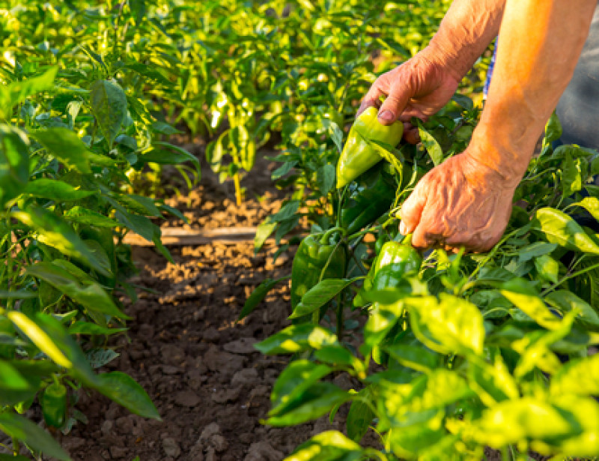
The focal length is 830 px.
Depth of the ripening pepper at pixel (x=362, y=147) from the viewer?
Answer:
86.1 centimetres.
